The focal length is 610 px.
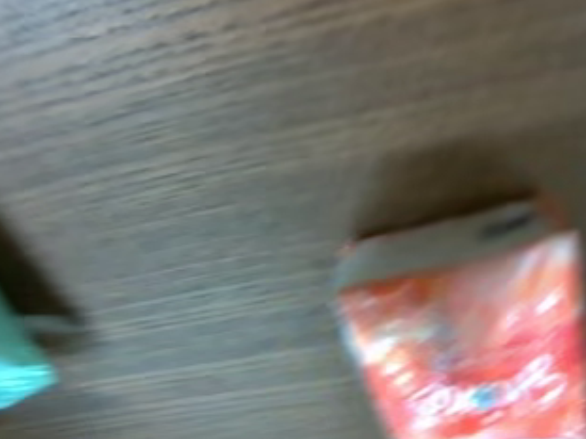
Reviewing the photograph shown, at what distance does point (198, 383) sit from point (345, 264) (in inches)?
2.81

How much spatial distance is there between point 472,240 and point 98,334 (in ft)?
0.385

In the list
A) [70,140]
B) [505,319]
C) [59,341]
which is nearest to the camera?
[505,319]

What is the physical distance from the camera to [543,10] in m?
0.122

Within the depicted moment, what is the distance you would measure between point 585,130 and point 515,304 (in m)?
0.044

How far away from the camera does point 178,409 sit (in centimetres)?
20.1

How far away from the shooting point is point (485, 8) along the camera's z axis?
0.125 meters

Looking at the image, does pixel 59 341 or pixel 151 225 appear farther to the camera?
pixel 59 341

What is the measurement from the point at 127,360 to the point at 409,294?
105 mm

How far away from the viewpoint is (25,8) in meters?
0.146

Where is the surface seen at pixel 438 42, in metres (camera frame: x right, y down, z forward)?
(0.031, -0.038, 0.130)

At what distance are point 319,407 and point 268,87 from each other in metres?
0.101

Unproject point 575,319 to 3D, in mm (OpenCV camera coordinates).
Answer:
(59, 21, 121)

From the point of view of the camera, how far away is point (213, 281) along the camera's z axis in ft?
0.568

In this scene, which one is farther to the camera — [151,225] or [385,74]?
[151,225]

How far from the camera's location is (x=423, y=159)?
0.143 metres

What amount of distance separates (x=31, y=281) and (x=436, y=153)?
0.121 metres

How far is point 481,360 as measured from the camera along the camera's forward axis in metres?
0.129

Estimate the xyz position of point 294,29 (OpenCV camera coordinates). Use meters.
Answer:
(0.001, -0.041, 0.136)

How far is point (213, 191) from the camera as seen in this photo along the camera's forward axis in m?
0.159

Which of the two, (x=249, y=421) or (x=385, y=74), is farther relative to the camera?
(x=249, y=421)

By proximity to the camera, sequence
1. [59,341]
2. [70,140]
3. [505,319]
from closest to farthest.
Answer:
1. [505,319]
2. [70,140]
3. [59,341]

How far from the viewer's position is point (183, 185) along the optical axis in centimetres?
16.0
